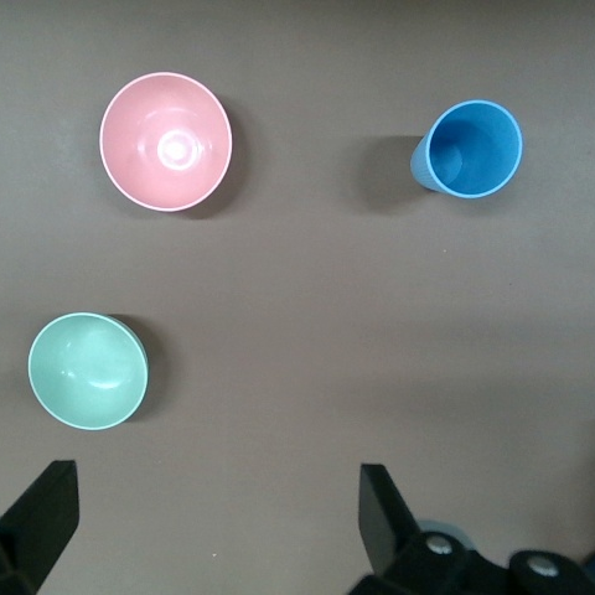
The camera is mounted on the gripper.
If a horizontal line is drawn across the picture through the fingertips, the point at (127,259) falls above it.
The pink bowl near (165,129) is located 44.0 cm from the end effector's fingertips.
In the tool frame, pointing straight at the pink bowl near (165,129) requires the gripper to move up.
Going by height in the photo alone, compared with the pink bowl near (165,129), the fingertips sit lower.
